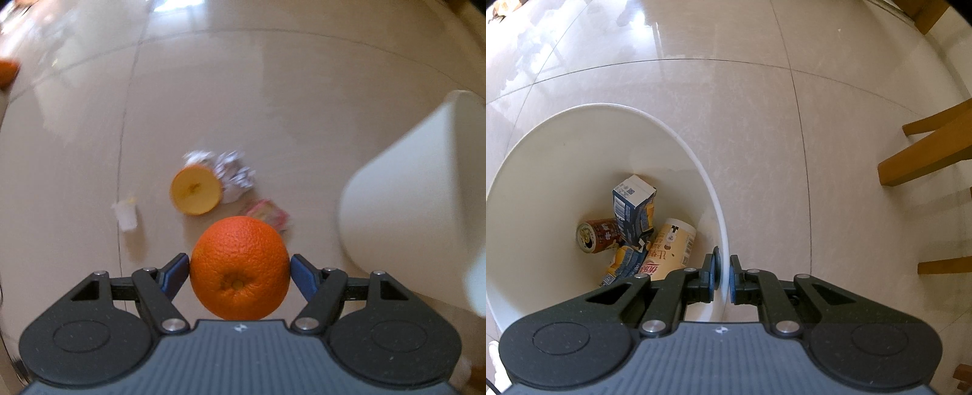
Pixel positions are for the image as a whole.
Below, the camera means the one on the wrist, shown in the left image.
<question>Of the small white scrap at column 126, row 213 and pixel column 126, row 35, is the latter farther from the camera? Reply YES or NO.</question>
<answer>YES</answer>
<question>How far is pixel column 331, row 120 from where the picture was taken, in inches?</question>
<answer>About 14.6 inches</answer>
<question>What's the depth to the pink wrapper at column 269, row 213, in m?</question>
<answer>About 0.322 meters</answer>
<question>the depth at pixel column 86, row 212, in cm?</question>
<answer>About 33.5 centimeters</answer>
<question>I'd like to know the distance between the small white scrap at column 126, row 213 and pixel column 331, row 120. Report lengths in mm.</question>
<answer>About 398 millimeters</answer>
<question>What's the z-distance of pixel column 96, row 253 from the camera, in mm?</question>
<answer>About 325 millimeters</answer>
